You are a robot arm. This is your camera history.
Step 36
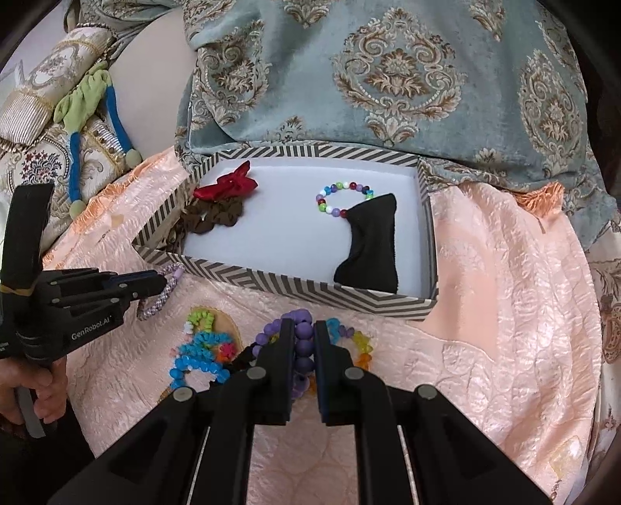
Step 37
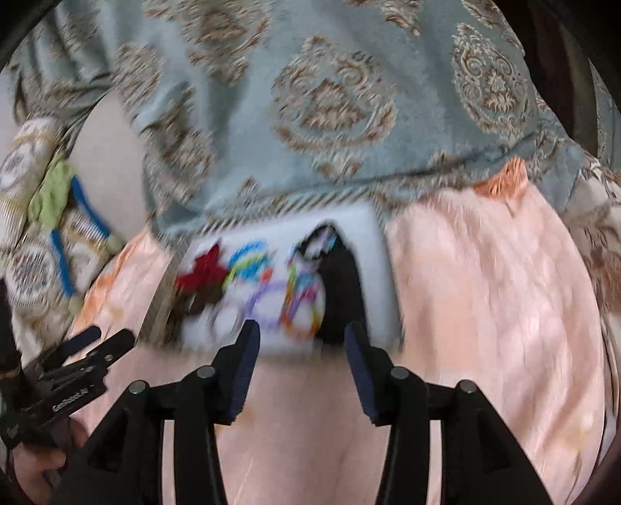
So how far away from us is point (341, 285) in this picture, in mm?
223
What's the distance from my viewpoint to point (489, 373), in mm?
143
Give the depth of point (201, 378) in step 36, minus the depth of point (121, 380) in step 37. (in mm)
-89
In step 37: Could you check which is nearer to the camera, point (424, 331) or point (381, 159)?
point (424, 331)
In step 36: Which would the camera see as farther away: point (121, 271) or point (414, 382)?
point (121, 271)
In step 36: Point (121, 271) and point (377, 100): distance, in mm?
452
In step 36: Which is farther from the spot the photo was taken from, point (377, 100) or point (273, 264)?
point (377, 100)
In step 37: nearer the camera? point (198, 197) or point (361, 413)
point (361, 413)
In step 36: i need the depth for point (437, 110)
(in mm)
258
